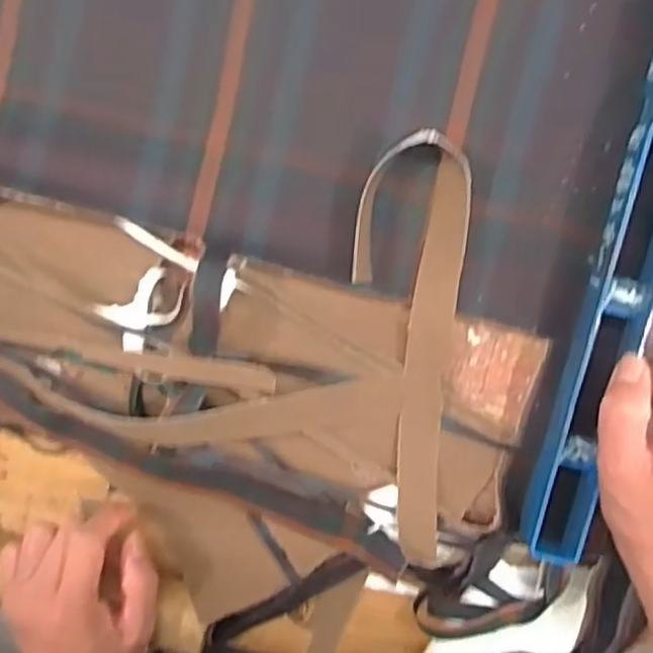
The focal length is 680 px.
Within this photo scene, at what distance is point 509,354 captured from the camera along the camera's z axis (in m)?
0.420

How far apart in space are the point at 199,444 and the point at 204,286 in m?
0.106

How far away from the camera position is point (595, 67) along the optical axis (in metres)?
0.384

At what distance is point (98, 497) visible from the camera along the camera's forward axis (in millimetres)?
477

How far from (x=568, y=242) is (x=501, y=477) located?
150 mm

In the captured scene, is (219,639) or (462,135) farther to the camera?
(219,639)

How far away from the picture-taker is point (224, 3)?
1.302ft

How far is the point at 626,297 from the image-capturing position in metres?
0.383

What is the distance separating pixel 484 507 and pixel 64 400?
274 mm

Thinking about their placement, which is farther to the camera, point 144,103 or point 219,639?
point 219,639

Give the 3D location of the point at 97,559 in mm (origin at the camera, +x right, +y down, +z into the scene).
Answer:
(-141, 144, 422)

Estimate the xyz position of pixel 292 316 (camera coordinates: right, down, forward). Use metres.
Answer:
(-0.021, -0.006, 0.414)

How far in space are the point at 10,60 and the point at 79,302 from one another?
0.499 feet

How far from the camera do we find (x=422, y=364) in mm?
410

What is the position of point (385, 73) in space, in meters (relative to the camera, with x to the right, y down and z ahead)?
(0.034, -0.146, 0.393)

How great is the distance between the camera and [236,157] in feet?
1.325

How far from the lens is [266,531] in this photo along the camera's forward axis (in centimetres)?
44.8

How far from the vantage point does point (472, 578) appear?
0.435 m

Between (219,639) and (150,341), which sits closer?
(150,341)

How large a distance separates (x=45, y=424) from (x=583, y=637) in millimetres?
370

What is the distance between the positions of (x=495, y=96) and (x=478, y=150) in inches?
1.22
